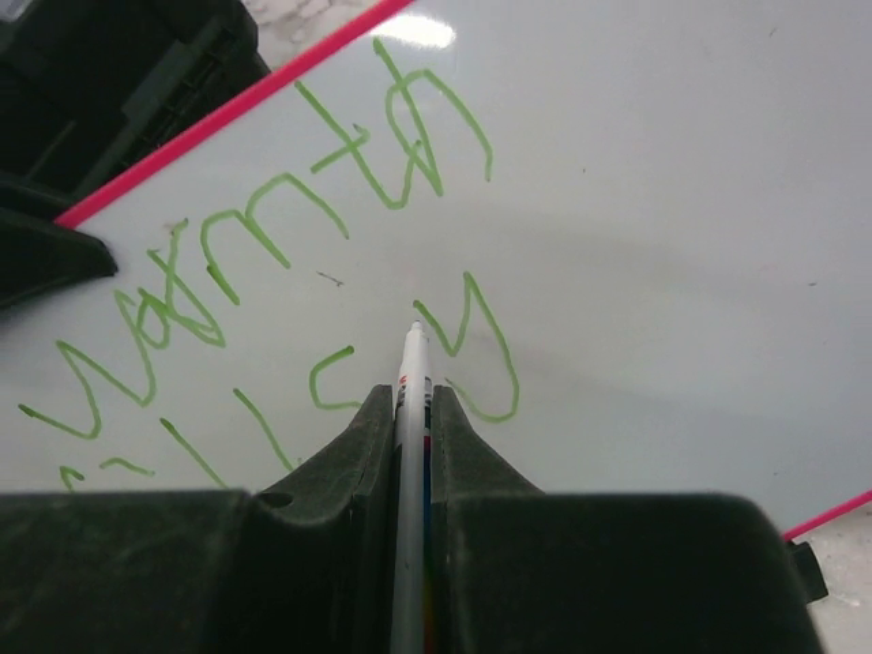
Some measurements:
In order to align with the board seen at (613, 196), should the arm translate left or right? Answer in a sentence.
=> For the board, it's right.
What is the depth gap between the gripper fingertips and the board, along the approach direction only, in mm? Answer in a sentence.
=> It's 83 mm.
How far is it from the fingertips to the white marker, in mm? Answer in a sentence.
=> It's 71 mm.
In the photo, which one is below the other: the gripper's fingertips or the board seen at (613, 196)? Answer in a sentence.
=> The gripper's fingertips appear below the board seen at (613, 196) in the photo.
